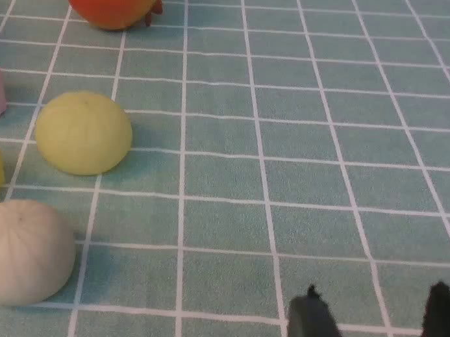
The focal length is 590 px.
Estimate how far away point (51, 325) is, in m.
0.273
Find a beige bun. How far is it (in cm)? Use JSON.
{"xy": [19, 261], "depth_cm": 25.6}
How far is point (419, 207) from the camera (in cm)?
32.9
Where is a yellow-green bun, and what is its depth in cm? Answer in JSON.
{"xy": [83, 133], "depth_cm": 32.5}
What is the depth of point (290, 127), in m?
0.383
